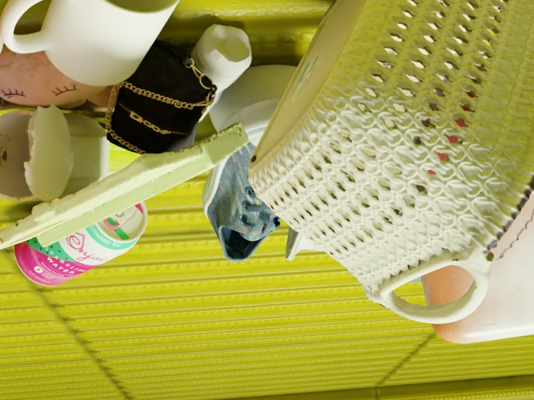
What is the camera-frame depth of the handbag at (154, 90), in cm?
59.0
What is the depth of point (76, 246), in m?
0.797
